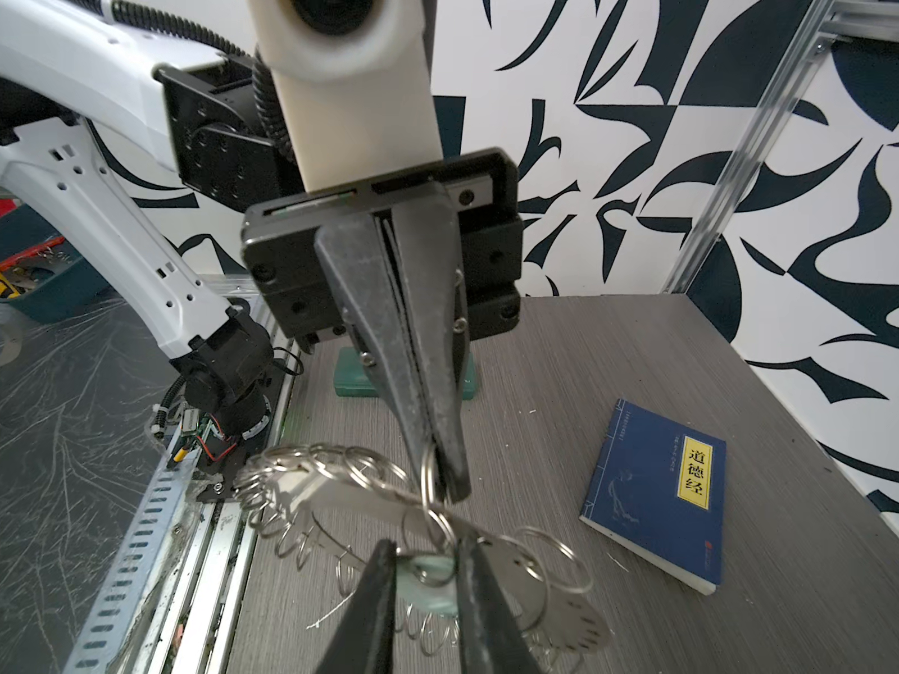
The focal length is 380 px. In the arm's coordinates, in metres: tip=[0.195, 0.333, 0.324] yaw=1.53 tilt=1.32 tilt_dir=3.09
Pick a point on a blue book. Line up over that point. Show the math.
Blue book: at (660, 490)
Going straight down, the gripper lands at: (424, 556)
Error right in the image ~ 0.284 m
Error up in the image ~ 0.181 m
Image right, in the arm's axes = (cos(yaw), sin(yaw)) = (cos(1.53), sin(1.53)) = (0.041, 0.999)
Image up, in the arm's axes = (-sin(yaw), cos(yaw)) = (-0.999, 0.041)
Move = error right * image right + error up * image up = 0.284 * (0.041, 0.999) + 0.181 * (-0.999, 0.041) = (-0.169, 0.291) m
Goal = tip + move = (0.195, 0.333) + (-0.169, 0.291) = (0.026, 0.624) m
Length of the move = sqrt((-0.169)**2 + 0.291**2) = 0.337 m
Lined up before the move (within 0.02 m)? 0.337 >= 0.02, so no
